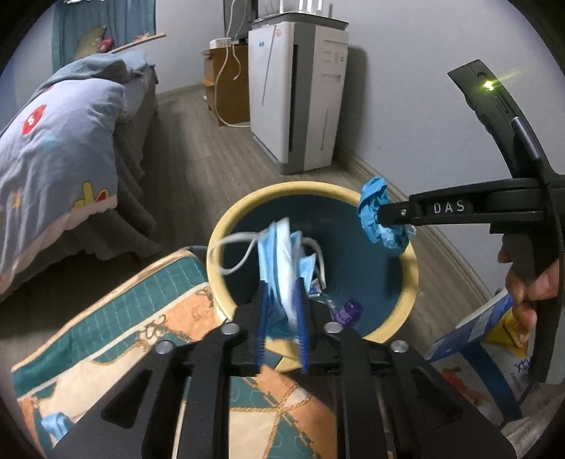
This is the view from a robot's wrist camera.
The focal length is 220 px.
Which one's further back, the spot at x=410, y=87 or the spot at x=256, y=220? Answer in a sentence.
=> Looking at the spot at x=410, y=87 and the spot at x=256, y=220, the one further back is the spot at x=410, y=87.
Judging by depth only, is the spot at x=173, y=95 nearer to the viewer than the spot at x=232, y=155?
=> no
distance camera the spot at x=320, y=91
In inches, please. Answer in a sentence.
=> The camera depth at the spot at x=320, y=91 is 23.7 inches.
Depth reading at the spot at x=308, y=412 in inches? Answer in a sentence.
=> In this image, the depth of the spot at x=308, y=412 is roughly 6.0 inches.
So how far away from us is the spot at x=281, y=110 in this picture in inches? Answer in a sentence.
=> From the viewpoint of this photo, the spot at x=281, y=110 is 24.8 inches away.
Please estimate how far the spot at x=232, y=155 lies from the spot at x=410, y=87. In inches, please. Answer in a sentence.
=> The real-world distance between the spot at x=232, y=155 and the spot at x=410, y=87 is approximately 30.1 inches.
